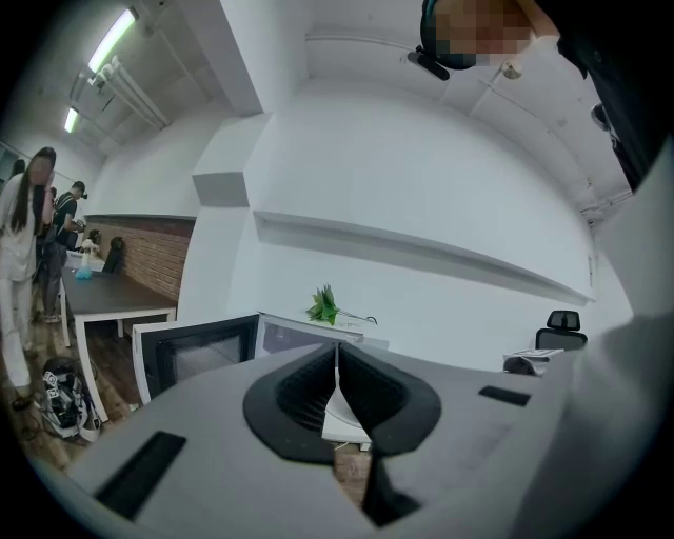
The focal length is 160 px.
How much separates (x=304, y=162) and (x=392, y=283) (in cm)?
90.2

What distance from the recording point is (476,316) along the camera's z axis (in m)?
0.880

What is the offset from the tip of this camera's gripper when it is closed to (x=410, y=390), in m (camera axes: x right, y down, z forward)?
(0.022, -0.003, -0.057)

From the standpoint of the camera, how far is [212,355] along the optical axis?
12.02 inches

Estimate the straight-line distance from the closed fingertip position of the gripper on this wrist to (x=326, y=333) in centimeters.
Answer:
38.1

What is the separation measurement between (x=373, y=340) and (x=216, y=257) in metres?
0.879

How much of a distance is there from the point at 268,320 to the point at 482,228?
1.252 metres

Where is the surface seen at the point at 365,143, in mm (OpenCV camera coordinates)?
(185, -793, 845)

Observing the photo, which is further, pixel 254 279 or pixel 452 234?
pixel 254 279

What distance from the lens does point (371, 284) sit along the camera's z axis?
921 mm

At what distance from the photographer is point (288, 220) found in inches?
35.82

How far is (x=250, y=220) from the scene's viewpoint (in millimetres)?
813

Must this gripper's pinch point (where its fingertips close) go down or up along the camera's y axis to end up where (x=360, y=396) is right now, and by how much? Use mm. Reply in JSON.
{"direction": "down", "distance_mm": 24}

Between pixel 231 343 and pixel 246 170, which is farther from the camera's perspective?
pixel 246 170

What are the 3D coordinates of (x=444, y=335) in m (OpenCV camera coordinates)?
(0.705, 0.437, 0.875)

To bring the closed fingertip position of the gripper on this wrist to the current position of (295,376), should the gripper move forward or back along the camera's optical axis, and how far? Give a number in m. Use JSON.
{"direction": "back", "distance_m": 0.042}

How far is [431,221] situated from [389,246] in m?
0.286

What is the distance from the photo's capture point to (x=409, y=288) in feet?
3.003

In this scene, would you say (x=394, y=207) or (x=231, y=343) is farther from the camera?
(x=394, y=207)

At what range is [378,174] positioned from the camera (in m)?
0.820

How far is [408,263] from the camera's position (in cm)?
93.3

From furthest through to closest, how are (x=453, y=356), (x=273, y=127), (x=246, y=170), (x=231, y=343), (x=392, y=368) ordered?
(x=453, y=356) → (x=273, y=127) → (x=246, y=170) → (x=231, y=343) → (x=392, y=368)

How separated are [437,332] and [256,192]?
1399 mm

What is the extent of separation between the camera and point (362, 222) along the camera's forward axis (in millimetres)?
798

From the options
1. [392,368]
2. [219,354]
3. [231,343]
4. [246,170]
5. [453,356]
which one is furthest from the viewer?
[453,356]

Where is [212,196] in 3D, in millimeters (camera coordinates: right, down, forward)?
(-744, -433, 758)

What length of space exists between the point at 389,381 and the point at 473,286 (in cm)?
125.5
